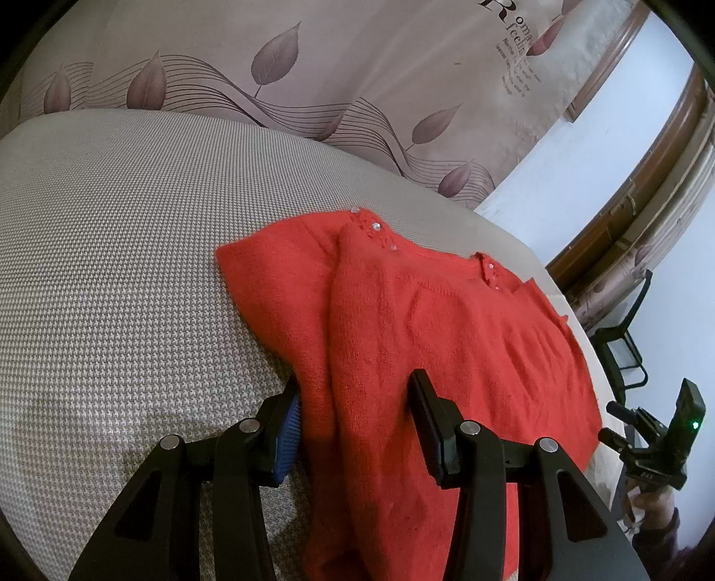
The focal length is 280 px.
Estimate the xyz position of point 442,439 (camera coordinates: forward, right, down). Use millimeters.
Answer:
(72, 25, 41)

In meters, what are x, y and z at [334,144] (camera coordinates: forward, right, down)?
(0.333, -0.034, -0.216)

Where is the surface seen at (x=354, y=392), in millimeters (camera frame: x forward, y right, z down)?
(96, -2, 33)

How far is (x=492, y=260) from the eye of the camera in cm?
33.7

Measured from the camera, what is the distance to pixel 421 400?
9.3 centimetres

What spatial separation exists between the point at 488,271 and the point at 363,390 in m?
0.276

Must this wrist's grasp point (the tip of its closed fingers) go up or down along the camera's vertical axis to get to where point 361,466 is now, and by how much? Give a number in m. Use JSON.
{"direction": "down", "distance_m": 0.022}

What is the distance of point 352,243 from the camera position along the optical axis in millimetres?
163

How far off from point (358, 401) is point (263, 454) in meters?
0.039

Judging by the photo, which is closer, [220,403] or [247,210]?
[220,403]

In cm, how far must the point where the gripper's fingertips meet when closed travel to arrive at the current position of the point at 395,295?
4.3

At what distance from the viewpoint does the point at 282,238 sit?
5.95 inches

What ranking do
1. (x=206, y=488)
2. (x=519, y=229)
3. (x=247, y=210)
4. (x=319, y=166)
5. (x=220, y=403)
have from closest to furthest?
(x=206, y=488), (x=220, y=403), (x=247, y=210), (x=319, y=166), (x=519, y=229)

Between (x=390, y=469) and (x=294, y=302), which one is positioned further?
(x=294, y=302)

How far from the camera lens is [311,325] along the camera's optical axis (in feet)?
0.371

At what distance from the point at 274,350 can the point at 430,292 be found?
0.094m

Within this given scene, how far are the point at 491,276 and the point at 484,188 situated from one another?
27.6cm

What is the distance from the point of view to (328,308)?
12.3cm

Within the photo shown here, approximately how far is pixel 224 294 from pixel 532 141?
56.4cm

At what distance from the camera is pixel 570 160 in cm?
44.4

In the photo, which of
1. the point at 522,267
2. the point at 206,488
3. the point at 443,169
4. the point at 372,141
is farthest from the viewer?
the point at 522,267

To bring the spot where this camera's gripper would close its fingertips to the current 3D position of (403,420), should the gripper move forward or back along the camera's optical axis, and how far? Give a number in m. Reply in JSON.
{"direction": "back", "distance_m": 0.031}

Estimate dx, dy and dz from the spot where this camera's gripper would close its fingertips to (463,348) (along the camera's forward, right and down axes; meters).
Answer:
(0.010, 0.057, -0.009)

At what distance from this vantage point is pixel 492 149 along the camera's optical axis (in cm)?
39.5

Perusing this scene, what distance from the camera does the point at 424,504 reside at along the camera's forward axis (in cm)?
8.0

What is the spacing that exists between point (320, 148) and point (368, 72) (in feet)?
0.398

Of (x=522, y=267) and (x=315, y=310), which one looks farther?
(x=522, y=267)
